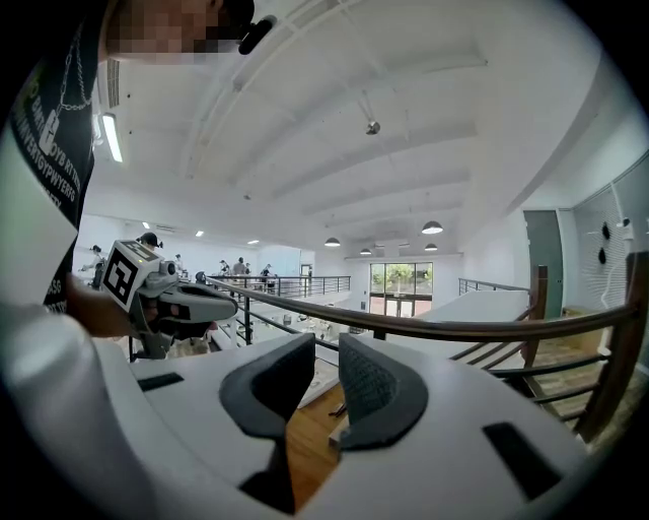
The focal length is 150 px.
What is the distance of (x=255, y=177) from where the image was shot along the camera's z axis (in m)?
3.988

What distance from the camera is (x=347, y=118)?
2.153 meters

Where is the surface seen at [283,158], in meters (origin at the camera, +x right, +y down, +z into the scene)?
(-1.041, -2.495, 3.317)

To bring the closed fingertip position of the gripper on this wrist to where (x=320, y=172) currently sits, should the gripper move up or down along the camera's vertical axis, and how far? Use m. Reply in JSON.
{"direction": "up", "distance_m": 2.446}

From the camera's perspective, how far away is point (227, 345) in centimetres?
192.4

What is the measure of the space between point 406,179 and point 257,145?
13.019 feet

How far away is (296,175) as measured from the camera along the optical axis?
4.050m

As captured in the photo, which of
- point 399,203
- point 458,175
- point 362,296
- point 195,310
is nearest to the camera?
point 195,310

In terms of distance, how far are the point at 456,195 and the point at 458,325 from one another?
554.2cm

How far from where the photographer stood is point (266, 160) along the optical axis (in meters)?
3.059

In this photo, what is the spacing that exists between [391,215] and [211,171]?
6.159 metres

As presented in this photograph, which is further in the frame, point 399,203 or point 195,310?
point 399,203

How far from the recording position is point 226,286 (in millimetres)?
1948

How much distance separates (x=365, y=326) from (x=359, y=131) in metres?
3.373

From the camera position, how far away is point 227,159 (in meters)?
2.984

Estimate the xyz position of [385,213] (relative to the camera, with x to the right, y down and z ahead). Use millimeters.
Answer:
(2394, -1824, 5699)

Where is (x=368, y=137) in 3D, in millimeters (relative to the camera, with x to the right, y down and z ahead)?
(886, -2511, 2593)

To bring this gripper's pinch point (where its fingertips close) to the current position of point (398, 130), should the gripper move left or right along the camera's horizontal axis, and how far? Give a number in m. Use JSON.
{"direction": "right", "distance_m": 1.421}

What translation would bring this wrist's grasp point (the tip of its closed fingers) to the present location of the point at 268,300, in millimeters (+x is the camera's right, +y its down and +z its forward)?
(-490, 297, 1152)

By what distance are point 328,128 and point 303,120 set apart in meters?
0.508

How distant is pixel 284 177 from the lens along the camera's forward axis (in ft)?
13.471

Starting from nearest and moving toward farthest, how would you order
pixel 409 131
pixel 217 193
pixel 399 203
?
pixel 409 131
pixel 217 193
pixel 399 203

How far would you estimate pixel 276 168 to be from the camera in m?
3.661

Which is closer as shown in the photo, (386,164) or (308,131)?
(308,131)

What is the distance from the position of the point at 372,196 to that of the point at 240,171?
158.27 inches

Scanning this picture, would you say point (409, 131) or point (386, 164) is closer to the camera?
point (409, 131)

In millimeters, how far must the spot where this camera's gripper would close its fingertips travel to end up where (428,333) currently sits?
692
